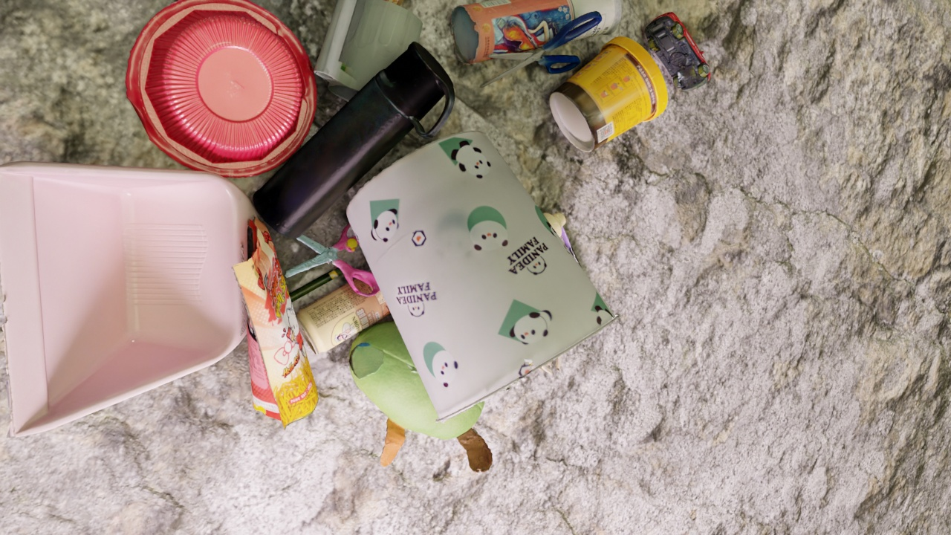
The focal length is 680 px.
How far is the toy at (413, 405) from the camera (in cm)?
85.7
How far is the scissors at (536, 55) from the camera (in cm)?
85.1
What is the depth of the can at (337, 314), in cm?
81.2
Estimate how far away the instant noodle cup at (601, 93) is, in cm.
89.7
